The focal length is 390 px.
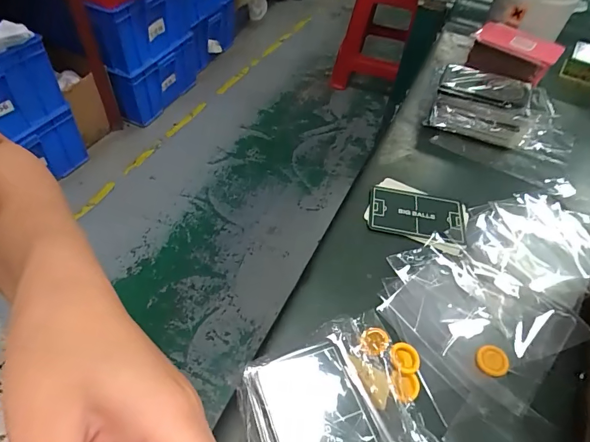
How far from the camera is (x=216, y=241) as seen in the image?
123.5 cm

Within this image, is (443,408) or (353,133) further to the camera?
(353,133)

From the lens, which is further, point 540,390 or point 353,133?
point 353,133

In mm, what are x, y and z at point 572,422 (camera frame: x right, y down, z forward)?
(174, 127, 251)

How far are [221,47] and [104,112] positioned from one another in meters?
0.755

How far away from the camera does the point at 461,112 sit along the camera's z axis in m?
0.419

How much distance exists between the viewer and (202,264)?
47.10 inches

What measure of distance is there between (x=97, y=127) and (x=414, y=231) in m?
1.513

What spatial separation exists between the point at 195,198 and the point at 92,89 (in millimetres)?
592

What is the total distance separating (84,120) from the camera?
1.480m

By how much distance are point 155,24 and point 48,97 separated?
491 millimetres

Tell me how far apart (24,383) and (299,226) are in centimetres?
118.7

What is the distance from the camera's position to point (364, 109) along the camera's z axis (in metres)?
1.790

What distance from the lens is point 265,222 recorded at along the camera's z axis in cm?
128.5

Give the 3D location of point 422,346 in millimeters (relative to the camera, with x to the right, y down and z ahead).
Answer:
(90, 89, 280)

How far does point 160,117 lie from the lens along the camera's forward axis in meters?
1.600

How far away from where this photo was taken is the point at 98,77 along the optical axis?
139.9 centimetres

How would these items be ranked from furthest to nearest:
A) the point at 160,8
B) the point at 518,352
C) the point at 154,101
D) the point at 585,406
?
1. the point at 154,101
2. the point at 160,8
3. the point at 518,352
4. the point at 585,406

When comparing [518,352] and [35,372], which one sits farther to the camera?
[518,352]

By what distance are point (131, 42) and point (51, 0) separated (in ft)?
0.837

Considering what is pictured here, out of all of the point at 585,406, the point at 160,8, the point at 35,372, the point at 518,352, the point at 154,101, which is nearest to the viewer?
the point at 35,372

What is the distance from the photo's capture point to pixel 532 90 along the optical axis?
42.9 cm

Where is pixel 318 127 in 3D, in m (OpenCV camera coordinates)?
(0.101, -0.410, 1.699)
